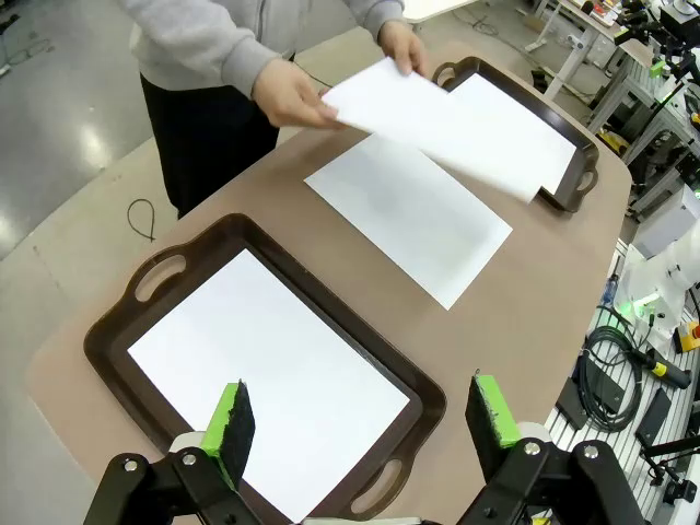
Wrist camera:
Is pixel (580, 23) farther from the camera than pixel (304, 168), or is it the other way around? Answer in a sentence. Of pixel (580, 23) and pixel (304, 168), the one with the larger depth is pixel (580, 23).
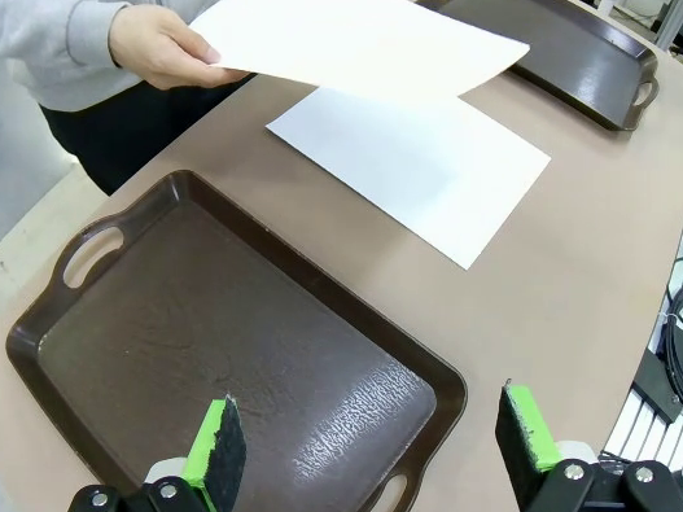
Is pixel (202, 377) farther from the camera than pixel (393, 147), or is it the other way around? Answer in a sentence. Of pixel (202, 377) and pixel (393, 147), the one with the larger depth is pixel (393, 147).
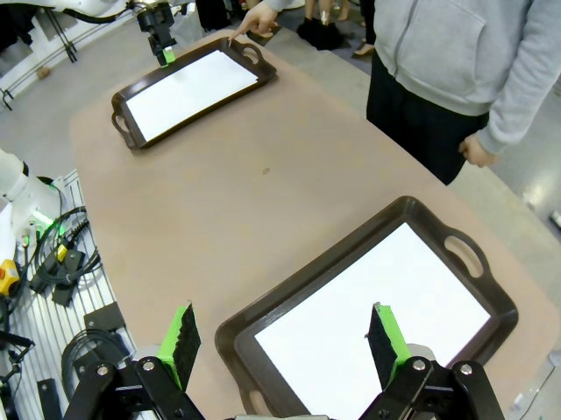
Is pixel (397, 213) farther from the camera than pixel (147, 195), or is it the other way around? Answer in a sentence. Of pixel (397, 213) and pixel (147, 195), the one with the larger depth is pixel (147, 195).
